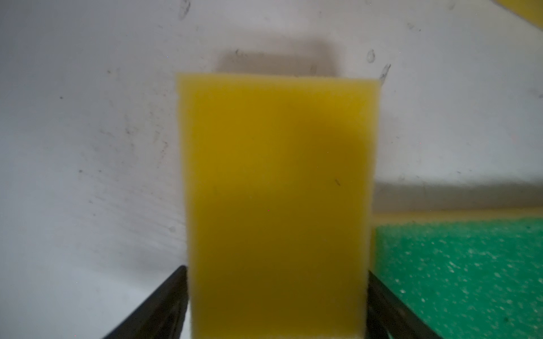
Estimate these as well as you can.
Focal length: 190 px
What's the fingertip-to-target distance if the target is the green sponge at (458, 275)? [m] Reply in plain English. About 0.087 meters from the green sponge at (458, 275).
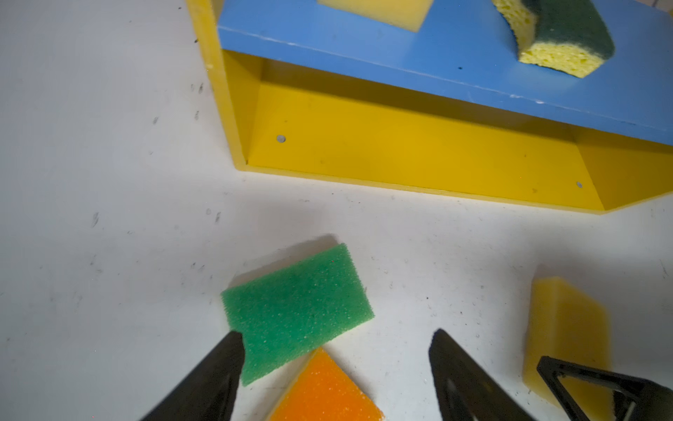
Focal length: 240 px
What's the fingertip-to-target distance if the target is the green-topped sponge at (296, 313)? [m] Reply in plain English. About 0.110 meters from the green-topped sponge at (296, 313).
